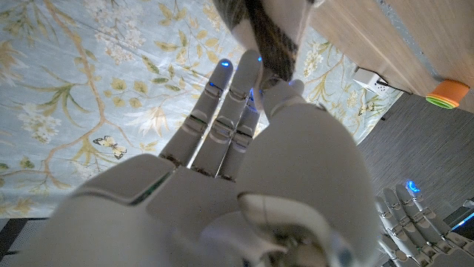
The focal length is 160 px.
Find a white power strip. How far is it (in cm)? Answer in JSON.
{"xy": [366, 77], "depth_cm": 63.7}
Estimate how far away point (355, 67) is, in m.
0.665
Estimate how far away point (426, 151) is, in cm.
143.5
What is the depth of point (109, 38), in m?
0.373
